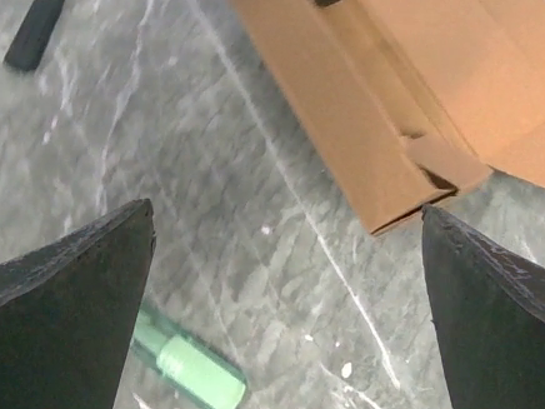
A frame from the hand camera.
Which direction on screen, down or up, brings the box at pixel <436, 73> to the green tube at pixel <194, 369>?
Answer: down
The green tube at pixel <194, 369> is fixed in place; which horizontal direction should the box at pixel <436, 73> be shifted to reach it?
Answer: left
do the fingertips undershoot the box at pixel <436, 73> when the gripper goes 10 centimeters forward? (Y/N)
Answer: Y
